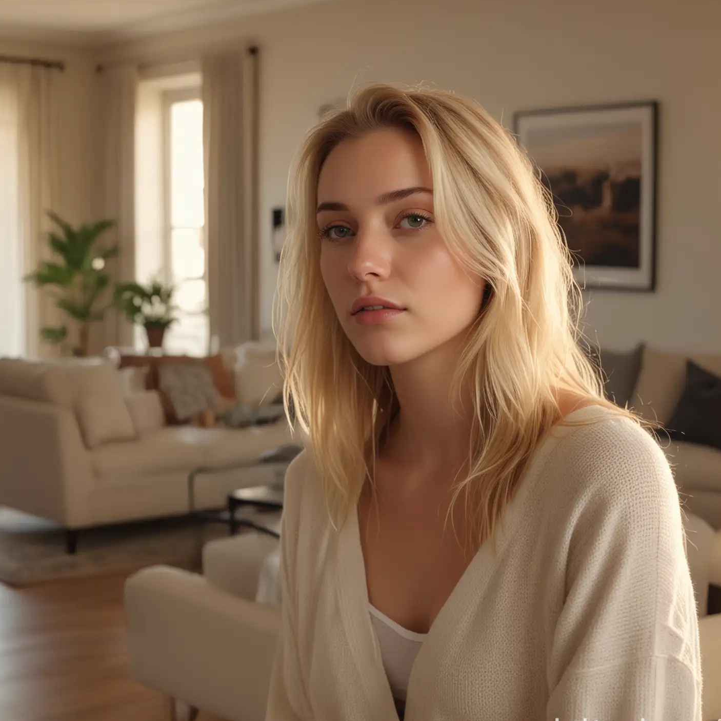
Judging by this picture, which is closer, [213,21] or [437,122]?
[437,122]

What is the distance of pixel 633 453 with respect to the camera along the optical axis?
3.79 ft

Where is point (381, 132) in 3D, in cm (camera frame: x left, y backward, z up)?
(-2, -131, 25)

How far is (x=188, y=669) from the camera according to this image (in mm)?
2909

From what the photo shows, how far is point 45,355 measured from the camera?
33.4ft

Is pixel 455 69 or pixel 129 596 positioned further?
pixel 455 69

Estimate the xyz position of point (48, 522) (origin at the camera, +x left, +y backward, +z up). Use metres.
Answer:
(1.66, -6.42, -0.86)

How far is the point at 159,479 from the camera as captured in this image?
20.1 ft

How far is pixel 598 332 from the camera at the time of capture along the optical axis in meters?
6.58

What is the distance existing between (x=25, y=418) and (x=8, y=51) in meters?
5.12

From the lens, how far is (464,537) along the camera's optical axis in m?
1.33

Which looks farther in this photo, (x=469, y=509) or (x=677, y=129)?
(x=677, y=129)

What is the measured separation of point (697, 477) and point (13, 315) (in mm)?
6547

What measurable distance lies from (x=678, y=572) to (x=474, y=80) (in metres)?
6.26

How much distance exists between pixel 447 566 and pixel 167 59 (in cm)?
880

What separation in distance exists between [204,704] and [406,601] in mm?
1680

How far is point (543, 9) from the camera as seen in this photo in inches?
263

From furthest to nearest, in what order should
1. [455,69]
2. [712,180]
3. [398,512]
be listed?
1. [455,69]
2. [712,180]
3. [398,512]

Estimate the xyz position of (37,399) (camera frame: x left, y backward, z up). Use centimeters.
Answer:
(162, -602, -20)

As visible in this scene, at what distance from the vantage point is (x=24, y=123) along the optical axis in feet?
32.8

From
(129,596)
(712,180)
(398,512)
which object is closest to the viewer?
(398,512)

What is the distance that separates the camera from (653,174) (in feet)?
20.4

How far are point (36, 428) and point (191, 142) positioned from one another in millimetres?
4468
